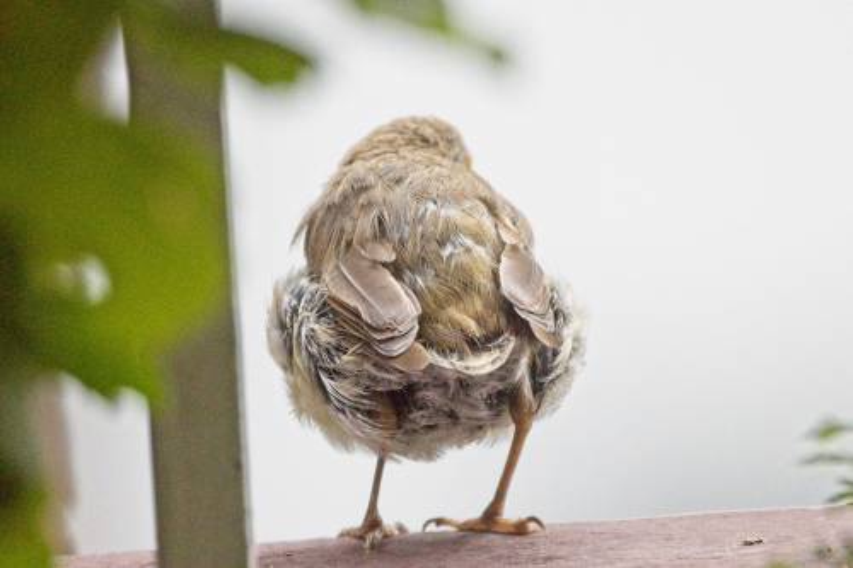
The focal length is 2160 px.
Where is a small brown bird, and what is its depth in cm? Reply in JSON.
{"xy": [422, 316], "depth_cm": 52.3}
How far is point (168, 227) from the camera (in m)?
0.23
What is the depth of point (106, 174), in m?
0.23
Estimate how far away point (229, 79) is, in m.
0.23
